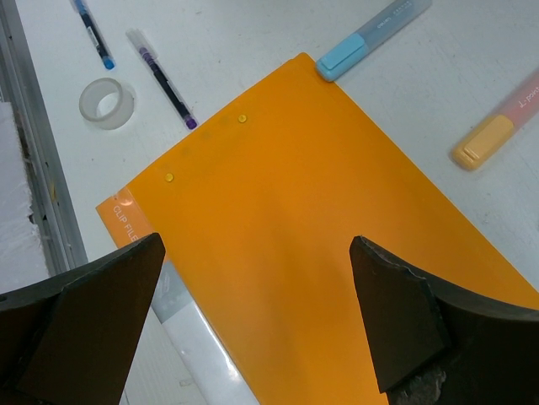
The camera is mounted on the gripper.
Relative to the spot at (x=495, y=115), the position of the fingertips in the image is lower.
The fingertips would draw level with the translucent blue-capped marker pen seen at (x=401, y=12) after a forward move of 9.7 inches.
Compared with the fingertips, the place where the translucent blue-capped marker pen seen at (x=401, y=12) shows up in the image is higher.
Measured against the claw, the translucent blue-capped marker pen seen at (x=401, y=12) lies right.
